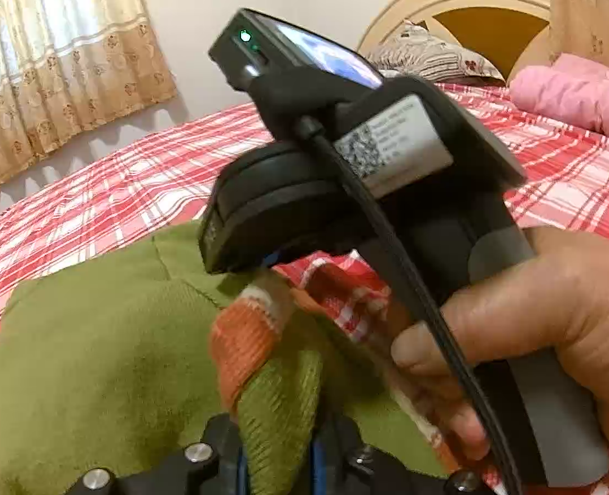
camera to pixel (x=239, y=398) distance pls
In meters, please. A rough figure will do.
0.08 meters

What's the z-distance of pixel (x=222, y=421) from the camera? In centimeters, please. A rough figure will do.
8 centimeters

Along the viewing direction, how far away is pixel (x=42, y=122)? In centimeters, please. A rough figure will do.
137 centimeters

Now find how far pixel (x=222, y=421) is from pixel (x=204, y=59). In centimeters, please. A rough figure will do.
223 centimeters

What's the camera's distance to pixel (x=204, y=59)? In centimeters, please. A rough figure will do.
183 centimeters

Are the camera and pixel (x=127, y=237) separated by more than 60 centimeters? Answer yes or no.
no

